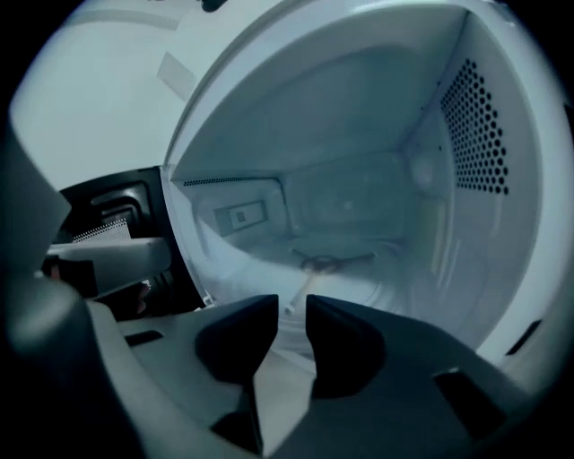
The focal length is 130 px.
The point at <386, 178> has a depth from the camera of 22.6 cm.
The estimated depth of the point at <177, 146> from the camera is 10.0 cm.
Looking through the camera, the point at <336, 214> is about 31.4 cm away.
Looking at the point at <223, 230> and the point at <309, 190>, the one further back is the point at <309, 190>.
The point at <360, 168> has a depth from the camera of 24.6 cm.
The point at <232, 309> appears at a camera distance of 6.7 cm.
